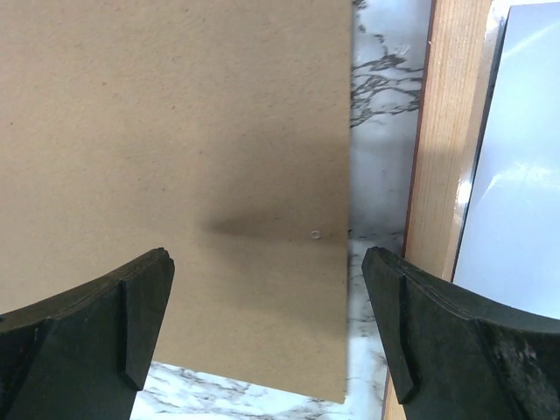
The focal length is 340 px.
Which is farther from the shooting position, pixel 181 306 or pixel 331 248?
pixel 181 306

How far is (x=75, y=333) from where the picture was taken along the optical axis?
0.080 meters

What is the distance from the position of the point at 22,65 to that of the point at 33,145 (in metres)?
0.041

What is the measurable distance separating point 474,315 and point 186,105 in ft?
0.428

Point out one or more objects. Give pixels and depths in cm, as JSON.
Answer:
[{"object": "frame rail", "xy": [437, 149], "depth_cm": 11.9}, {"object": "board", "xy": [176, 131], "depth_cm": 15.4}]

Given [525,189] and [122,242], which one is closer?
[525,189]

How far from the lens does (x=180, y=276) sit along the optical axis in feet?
0.622

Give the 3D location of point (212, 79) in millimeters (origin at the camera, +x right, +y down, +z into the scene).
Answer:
(-29, -54, 140)

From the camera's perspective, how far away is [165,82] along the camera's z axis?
5.76 inches

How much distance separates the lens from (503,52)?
10.8 cm

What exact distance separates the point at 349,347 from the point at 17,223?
21.6 centimetres

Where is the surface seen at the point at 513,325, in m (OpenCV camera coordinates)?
(0.045, 0.022, 0.065)

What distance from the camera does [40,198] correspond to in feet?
0.650

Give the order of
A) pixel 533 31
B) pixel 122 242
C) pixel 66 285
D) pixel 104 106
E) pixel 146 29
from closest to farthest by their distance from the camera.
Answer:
pixel 533 31 < pixel 146 29 < pixel 104 106 < pixel 122 242 < pixel 66 285

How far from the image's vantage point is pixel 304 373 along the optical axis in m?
0.195

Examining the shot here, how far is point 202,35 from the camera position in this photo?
134 millimetres

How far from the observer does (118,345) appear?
10.0 cm

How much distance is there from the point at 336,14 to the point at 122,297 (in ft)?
0.384
